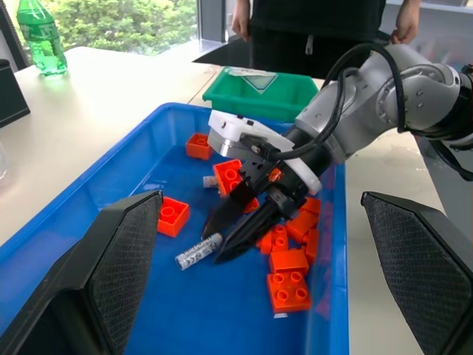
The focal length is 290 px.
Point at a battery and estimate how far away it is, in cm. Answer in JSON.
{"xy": [194, 254], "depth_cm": 25.1}
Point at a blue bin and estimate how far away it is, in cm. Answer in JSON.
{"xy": [208, 308], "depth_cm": 22.6}
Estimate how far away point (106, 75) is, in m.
0.619
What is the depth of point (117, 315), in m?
0.066
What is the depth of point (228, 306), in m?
0.228
